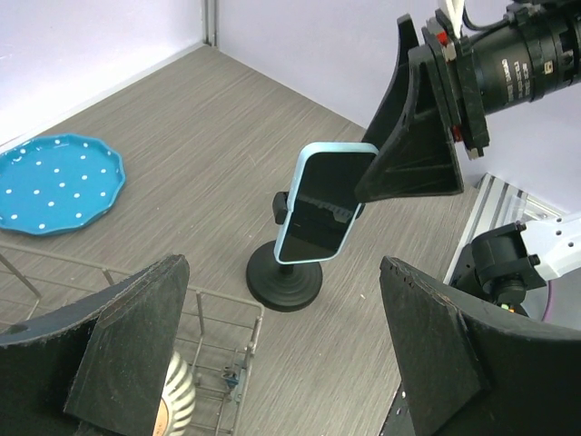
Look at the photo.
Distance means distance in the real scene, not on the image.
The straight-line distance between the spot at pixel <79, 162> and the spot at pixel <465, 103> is 576 mm.
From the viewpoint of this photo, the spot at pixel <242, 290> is 506 mm away.
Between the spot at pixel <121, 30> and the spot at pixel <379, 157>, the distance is 666 mm.
